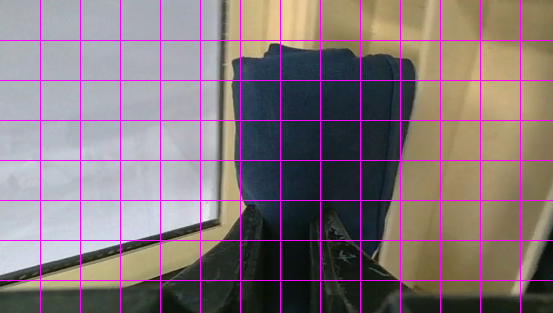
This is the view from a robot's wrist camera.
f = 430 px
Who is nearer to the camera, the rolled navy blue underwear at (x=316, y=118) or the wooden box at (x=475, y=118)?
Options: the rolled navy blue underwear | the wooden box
the rolled navy blue underwear
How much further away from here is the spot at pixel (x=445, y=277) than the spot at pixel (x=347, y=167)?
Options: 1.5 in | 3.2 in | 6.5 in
3.2 in
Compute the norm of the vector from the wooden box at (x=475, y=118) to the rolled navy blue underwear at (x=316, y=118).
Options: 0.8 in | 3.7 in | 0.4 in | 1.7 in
3.7 in
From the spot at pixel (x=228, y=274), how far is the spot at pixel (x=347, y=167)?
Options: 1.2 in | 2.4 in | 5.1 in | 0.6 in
2.4 in
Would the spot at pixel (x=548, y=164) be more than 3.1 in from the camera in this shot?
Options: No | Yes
Yes
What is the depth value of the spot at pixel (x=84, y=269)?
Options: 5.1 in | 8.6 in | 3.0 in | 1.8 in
8.6 in
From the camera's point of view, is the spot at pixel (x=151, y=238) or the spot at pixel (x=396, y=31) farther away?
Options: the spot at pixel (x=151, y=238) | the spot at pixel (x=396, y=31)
the spot at pixel (x=151, y=238)
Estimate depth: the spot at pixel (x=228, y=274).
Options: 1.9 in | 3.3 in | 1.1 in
3.3 in
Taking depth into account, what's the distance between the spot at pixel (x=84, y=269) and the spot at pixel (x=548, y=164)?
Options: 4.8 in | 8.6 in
8.6 in
